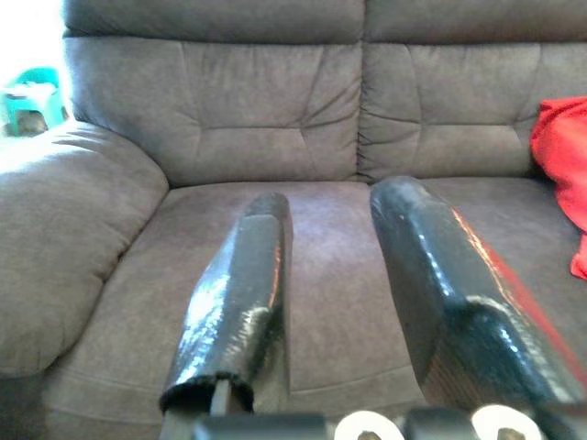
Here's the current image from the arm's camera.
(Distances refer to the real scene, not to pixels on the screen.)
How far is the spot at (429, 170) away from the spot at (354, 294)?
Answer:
0.486 meters
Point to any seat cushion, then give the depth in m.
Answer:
(321, 230), 0.585 meters
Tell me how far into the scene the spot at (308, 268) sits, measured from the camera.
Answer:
0.506 meters
